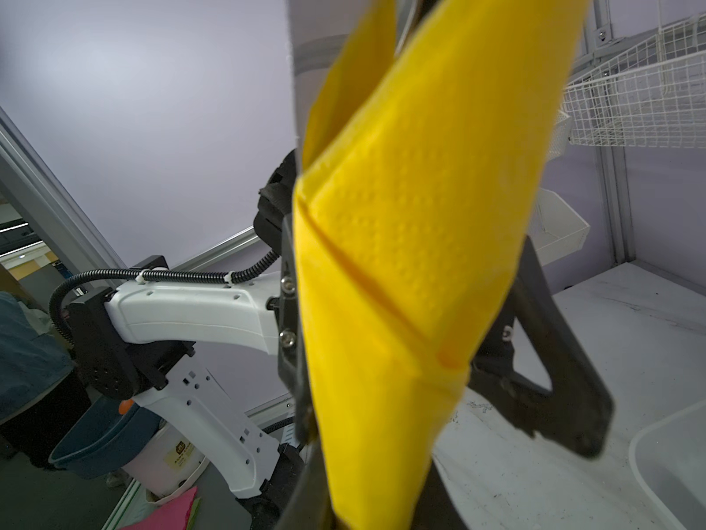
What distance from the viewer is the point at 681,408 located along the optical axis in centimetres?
37.5

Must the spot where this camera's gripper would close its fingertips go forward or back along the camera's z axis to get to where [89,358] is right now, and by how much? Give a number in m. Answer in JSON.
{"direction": "forward", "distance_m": 0.232}

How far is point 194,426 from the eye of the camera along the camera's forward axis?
0.39 m

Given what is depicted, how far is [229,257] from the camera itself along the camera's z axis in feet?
2.12

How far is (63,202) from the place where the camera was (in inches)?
23.79

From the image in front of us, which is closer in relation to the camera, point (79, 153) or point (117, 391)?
point (117, 391)

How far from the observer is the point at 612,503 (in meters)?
0.34

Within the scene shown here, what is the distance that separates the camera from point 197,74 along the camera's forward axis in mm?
540

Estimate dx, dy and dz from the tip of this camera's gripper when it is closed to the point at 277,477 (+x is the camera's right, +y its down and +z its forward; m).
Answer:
(-0.109, 0.235, 0.342)

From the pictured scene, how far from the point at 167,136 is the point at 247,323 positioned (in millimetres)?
488

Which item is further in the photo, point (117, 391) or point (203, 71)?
point (203, 71)

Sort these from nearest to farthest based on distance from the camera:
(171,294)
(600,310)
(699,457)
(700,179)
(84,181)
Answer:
(171,294)
(699,457)
(700,179)
(600,310)
(84,181)

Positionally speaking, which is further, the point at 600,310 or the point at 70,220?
the point at 70,220

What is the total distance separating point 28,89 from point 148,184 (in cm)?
23.0

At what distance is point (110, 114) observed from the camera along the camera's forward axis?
22.19 inches

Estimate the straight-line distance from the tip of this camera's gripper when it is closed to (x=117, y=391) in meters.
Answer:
0.36

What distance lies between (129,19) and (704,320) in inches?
41.38

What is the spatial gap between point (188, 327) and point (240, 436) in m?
0.20

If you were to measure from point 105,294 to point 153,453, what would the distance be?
0.51 m

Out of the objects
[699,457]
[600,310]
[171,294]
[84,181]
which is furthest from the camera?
[84,181]

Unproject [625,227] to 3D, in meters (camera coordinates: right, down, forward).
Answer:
(0.593, -0.076, 0.613)

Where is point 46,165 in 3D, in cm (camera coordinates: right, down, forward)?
(-58.5, -17.9, 59.5)

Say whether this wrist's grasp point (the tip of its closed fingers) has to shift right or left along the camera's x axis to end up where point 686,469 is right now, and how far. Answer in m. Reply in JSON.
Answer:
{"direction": "right", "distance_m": 0.377}

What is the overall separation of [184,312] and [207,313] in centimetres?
2.6

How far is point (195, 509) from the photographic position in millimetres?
632

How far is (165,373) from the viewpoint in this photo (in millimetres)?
356

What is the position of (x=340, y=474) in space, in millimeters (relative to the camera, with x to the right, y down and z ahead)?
(-2, 40, 63)
